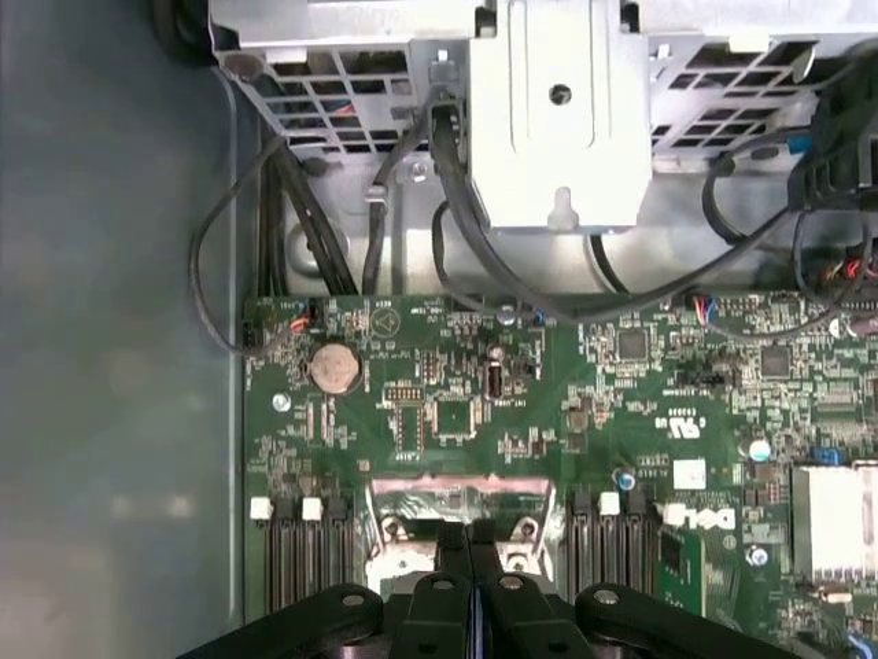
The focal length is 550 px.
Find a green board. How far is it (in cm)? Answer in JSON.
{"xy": [648, 397], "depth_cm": 22.3}
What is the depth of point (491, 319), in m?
0.227
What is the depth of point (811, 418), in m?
0.220
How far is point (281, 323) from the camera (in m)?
0.230
